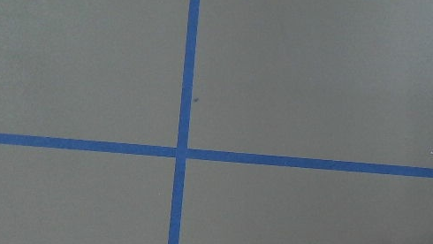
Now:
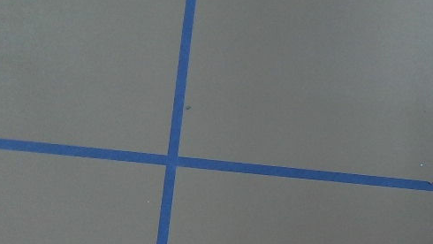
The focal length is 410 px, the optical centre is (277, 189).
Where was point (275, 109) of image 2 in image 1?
[283, 99]
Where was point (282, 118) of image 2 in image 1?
[290, 108]
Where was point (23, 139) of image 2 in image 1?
[31, 134]
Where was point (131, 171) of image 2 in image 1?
[140, 165]
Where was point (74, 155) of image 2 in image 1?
[83, 149]
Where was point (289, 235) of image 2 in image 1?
[301, 226]
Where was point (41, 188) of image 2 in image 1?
[50, 184]
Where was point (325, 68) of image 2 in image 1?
[332, 57]
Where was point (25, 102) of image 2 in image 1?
[32, 98]
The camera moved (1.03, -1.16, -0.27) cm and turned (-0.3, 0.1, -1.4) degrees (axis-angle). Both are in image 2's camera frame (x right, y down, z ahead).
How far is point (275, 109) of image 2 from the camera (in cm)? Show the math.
Match in image 1: (283, 99)
Lens distortion: small
Corrected for the turn = (283, 99) rotated by (0.3, -0.1, 1.4) degrees = (285, 97)
Disparity in y = 97 - 109 = -12 px
Pixels from centre = 97 - 189 = -92 px
Depth = (focal length × move down - pixels from centre × move ahead) / disparity = (410 × (-1.16) - (-92) × (-0.27)) / (-12) = (-475.6 - 24.84) / (-12) = -500.44 / (-12) = 41.7 cm
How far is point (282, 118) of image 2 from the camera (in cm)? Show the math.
Match in image 1: (290, 108)
Lens distortion: small
Corrected for the turn = (290, 108) rotated by (0.3, -0.1, 1.4) degrees = (291, 106)
Disparity in y = 106 - 118 = -12 px
Pixels from centre = 106 - 189 = -83 px
Depth = (focal length × move down - pixels from centre × move ahead) / disparity = (410 × (-1.16) - (-83) × (-0.27)) / (-12) = (-475.6 - 22.41) / (-12) = -498.01 / (-12) = 41.5 cm
